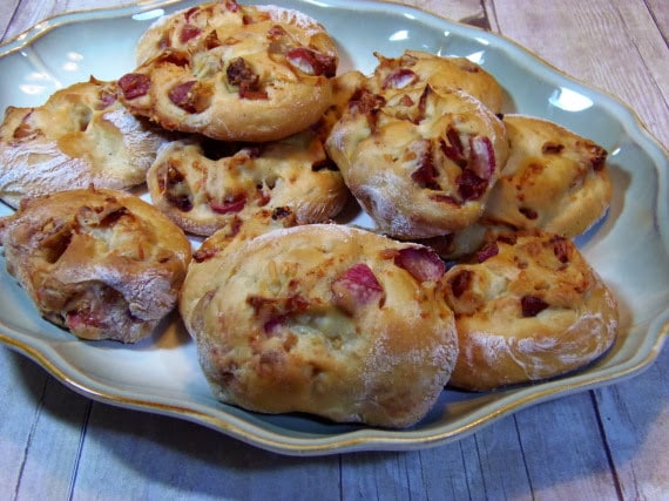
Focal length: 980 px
How far away does the baked bread roll at (323, 325) sit from the point where this was shot?
It's 34.8 cm away.
camera to the spot at pixel (248, 70) distance pls
Approximately 41.3 cm.
nearer the camera? the spot at pixel (623, 403) or the spot at pixel (405, 359)
Pretty sure it's the spot at pixel (405, 359).
How far from the camera would you say the spot at pixel (403, 162) is?
Somewhere near 39.0 cm.
I want to know how far the baked bread roll at (323, 325) is from the spot at pixel (403, 162).
About 8.1 cm, straight-line.
